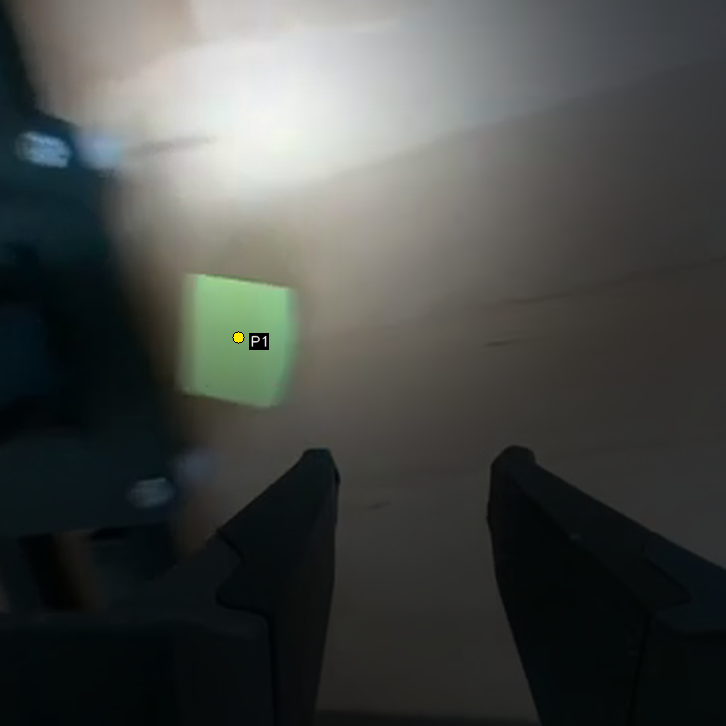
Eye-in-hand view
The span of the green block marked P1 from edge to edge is 1.4 in.
